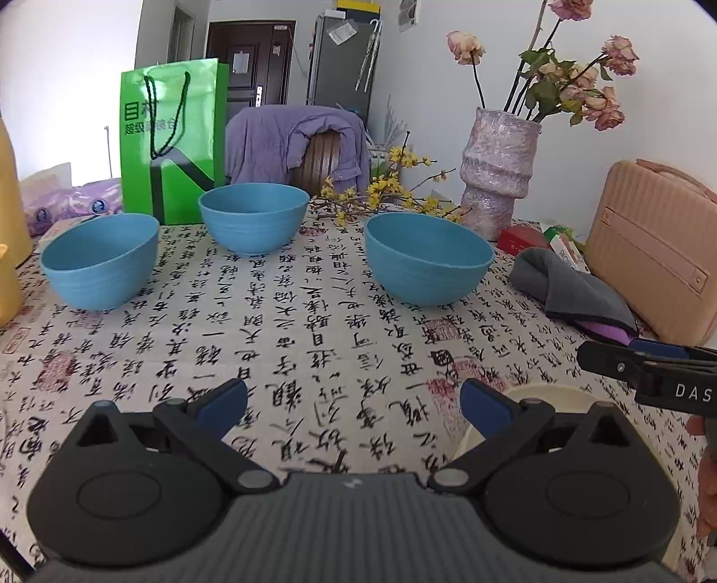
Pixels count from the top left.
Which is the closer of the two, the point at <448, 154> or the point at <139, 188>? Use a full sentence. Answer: Comparing the point at <448, 154> with the point at <139, 188>, the nearer to the camera is the point at <139, 188>.
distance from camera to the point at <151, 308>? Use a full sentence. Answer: The distance between the lens and the point at <151, 308> is 303 mm.
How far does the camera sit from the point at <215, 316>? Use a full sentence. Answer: The distance between the lens and the point at <215, 316> is 307 mm.
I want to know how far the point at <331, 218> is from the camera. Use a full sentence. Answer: Looking through the camera, the point at <331, 218> is about 567 mm away.
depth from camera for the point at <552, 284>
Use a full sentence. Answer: The point at <552, 284> appears at a camera distance of 370 mm.
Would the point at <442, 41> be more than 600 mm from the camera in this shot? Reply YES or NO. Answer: YES
